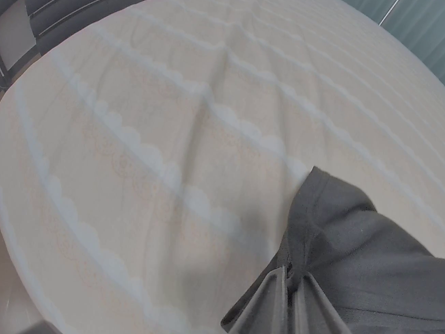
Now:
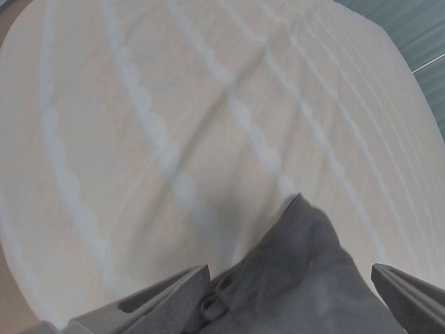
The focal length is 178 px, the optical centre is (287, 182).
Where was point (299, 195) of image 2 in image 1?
[314, 168]
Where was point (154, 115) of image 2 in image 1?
[146, 145]
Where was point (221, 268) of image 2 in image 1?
[259, 267]
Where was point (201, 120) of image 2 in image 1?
[191, 133]
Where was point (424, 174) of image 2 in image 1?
[430, 113]
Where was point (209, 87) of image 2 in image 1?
[188, 103]
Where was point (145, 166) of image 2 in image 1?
[153, 193]
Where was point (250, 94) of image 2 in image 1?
[228, 95]
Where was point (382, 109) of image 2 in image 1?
[363, 66]
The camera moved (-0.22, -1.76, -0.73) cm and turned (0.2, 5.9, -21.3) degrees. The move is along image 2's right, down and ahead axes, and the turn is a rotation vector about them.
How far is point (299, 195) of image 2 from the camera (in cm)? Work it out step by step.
Match in image 1: (314, 168)
Lens distortion: small
Without the rotation = (314, 168) rotated by (-0.2, -5.9, 21.3) degrees = (299, 176)
Parallax in y = 176 - 195 = -19 px
Pixels from centre = 176 - 182 = -6 px
Depth = (focal length · move down - pixels from centre · move ahead) / parallax = (178 · (-1.76) - (-6) · (-0.73)) / (-19) = (-313.28 - 4.38) / (-19) = -317.66 / (-19) = 16.7 cm
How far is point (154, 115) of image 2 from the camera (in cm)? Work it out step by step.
Match in image 1: (146, 145)
Lens distortion: too large to triangulate
Estimated depth ≈ 11.3 cm
